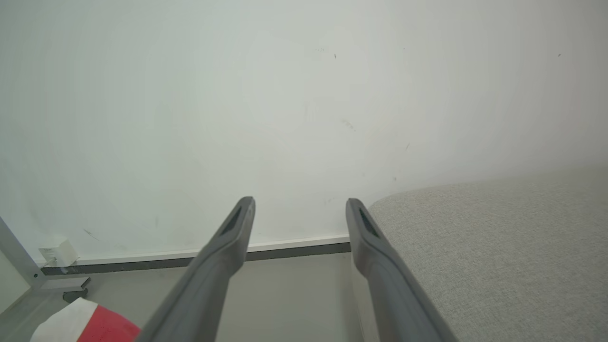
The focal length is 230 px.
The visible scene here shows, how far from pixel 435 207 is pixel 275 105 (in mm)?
429

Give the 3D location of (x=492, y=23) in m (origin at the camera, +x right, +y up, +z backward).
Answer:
(0.422, 0.370, -0.488)

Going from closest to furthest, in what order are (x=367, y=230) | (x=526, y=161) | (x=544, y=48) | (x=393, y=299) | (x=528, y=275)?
(x=393, y=299), (x=367, y=230), (x=528, y=275), (x=544, y=48), (x=526, y=161)

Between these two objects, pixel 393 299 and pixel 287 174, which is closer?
pixel 393 299

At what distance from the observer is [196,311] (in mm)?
60

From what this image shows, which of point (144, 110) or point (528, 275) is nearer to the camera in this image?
point (528, 275)

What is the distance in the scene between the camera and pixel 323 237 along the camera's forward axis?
2.495 feet

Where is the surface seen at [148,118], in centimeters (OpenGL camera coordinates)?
(-40.7, 18.4, -60.0)

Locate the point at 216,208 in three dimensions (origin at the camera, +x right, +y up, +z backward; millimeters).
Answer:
(-270, -61, -718)

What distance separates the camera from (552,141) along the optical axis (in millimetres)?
604

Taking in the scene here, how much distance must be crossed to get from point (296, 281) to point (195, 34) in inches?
27.53

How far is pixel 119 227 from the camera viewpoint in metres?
0.755

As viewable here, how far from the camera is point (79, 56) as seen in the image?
1.749 feet

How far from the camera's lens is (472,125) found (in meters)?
0.593

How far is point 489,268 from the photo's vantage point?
0.243m

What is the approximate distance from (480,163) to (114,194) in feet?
3.574

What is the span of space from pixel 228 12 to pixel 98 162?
55.5cm

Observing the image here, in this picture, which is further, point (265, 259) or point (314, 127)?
point (265, 259)

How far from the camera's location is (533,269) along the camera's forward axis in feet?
0.738

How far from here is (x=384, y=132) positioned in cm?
60.8

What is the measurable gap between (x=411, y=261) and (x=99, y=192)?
2.860 ft

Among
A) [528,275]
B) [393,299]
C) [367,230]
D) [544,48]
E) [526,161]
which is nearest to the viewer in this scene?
[393,299]

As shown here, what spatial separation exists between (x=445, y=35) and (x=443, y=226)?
45.7cm
